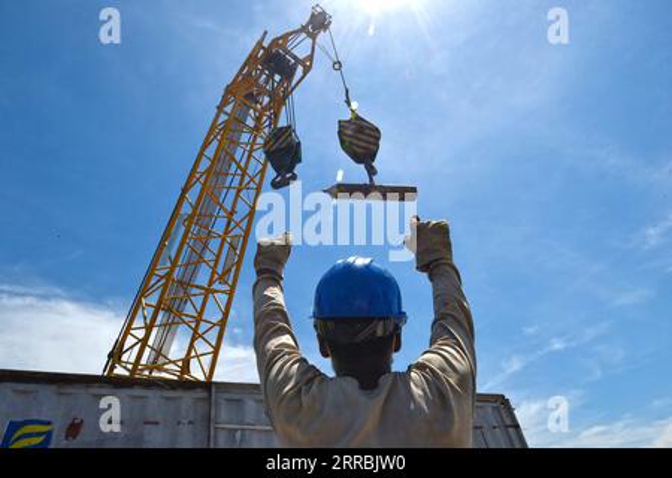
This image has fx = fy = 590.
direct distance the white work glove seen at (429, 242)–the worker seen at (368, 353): 1.4 feet.
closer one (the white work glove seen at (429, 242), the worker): The worker.
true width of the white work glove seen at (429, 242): 0.4 feet.
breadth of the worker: 1.7 feet.
